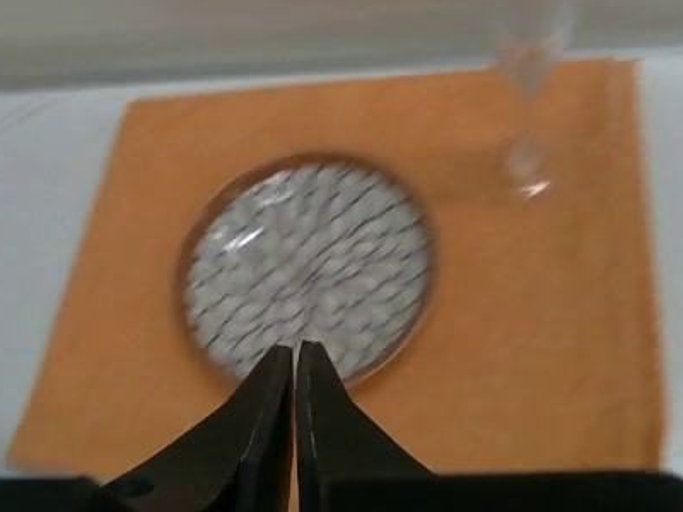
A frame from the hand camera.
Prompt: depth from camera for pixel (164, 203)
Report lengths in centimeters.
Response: approximately 58.7 centimeters

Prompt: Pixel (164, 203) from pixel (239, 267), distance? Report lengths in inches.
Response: approximately 4.1 inches

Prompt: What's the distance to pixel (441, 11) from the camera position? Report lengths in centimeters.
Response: approximately 57.6 centimeters

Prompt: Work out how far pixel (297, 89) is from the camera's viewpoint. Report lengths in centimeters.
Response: approximately 60.6 centimeters

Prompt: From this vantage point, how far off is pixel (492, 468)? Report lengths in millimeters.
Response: approximately 426 millimeters

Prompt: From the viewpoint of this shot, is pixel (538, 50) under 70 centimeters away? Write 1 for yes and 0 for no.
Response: 1

